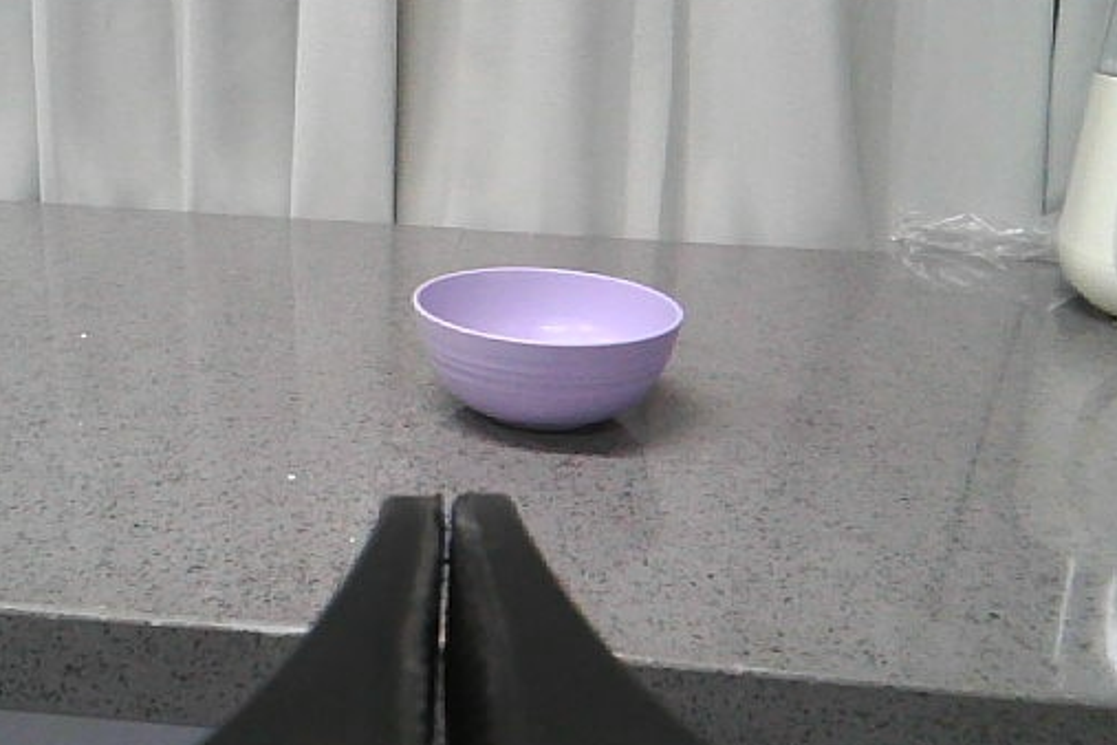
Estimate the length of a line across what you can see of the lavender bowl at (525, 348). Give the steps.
Real size: about 11.4 cm
Edge pixels: (426, 348), (673, 348)
Size in the image = 673 - 426 = 247 px
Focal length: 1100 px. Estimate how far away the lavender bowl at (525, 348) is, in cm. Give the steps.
Depth = focal length * real size / size in the image = 1100 * 11.4 / 247 = 50.8 cm
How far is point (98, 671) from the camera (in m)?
0.38
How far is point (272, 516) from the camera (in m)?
0.44
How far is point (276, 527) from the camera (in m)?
0.43
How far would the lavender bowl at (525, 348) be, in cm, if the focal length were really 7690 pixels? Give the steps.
Depth = focal length * real size / size in the image = 7690 * 11.4 / 247 = 354.9 cm
